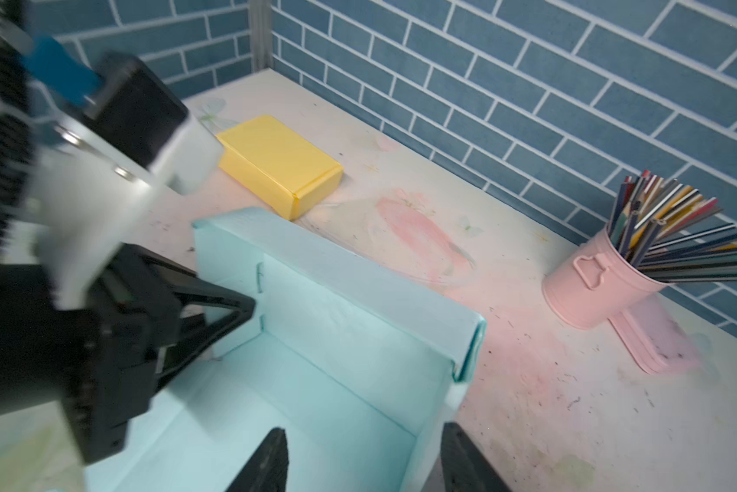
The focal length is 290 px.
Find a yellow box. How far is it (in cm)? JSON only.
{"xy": [271, 159], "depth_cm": 41.4}
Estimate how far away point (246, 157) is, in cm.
40.4
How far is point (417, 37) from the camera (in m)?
0.51
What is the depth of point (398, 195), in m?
0.51
